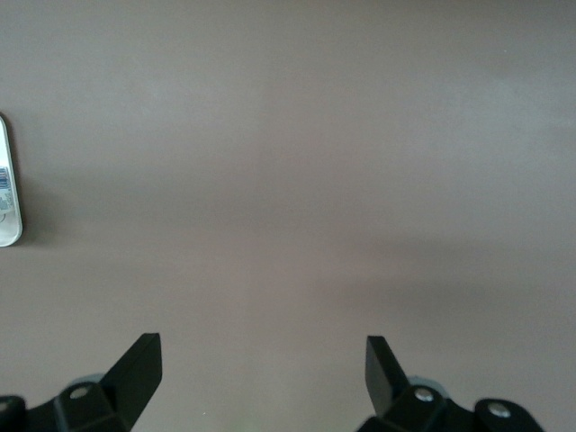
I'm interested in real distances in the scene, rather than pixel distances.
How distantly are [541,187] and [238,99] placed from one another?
49.4cm

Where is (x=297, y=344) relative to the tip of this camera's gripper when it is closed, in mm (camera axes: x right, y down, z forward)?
(23, 158, 432)

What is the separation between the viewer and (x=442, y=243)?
0.563 metres

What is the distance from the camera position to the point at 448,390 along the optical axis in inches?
24.02

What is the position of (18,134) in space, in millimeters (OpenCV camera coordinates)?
(-421, -128, 534)

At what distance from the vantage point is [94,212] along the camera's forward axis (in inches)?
21.90

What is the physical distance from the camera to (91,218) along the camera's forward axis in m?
0.558

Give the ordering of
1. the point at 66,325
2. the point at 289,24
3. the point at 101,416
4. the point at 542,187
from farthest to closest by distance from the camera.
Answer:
the point at 66,325 → the point at 542,187 → the point at 289,24 → the point at 101,416

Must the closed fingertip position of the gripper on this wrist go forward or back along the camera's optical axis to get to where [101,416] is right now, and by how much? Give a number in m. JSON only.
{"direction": "back", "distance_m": 0.066}

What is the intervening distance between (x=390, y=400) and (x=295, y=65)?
0.494m

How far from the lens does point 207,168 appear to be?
0.543 metres

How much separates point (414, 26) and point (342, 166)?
0.747ft

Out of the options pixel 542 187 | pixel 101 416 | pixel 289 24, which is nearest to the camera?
pixel 101 416

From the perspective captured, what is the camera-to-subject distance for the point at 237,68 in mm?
517

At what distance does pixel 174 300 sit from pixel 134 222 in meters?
0.144

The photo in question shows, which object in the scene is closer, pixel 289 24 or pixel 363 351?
pixel 289 24

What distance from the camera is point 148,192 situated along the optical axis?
55.0 cm

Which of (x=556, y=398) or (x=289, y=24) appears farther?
(x=556, y=398)

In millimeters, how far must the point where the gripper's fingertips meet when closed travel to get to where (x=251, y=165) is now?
407

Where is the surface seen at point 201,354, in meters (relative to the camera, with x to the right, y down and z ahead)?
(-0.155, 0.237, 0.600)

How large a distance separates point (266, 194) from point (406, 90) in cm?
26.4

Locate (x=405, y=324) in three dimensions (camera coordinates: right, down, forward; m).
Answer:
(0.195, 0.181, 0.588)

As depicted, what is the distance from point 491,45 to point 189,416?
0.786m

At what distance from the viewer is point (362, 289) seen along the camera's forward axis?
0.577 m

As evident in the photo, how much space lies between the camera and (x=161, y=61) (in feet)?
1.689

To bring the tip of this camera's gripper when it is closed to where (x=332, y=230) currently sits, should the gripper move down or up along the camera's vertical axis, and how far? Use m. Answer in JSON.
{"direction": "up", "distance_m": 0.038}

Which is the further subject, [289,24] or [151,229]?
[151,229]
